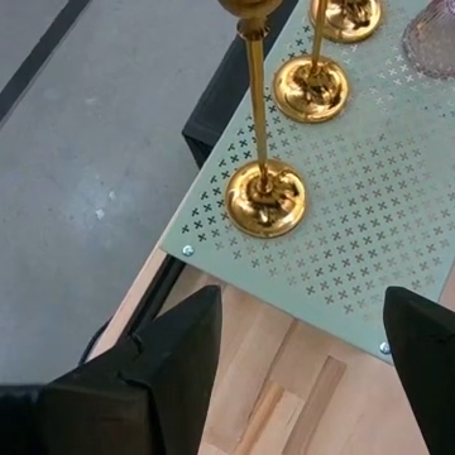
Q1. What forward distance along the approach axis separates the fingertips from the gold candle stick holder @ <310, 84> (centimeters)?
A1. approximately 27.4 centimeters

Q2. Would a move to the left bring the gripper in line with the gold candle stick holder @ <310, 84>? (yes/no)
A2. no

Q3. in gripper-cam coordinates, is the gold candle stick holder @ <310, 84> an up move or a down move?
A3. up

